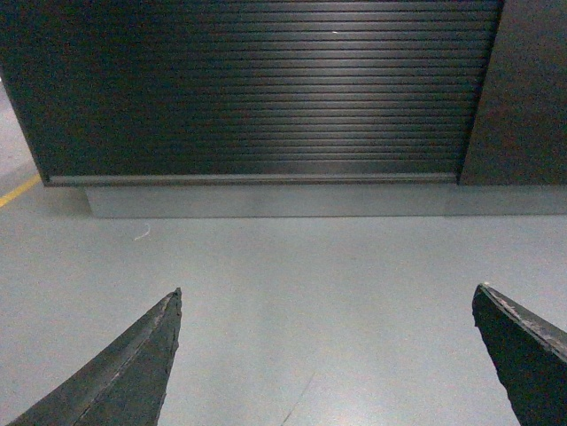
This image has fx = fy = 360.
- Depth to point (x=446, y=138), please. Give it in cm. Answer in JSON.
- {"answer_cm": 103.2}
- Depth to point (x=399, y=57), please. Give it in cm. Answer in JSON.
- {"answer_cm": 92.5}
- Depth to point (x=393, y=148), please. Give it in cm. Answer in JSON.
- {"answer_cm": 105.4}
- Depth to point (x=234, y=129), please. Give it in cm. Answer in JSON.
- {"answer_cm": 102.8}
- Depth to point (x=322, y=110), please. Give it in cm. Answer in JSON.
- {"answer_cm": 99.8}
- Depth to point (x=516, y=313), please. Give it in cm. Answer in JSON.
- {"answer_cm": 8.4}
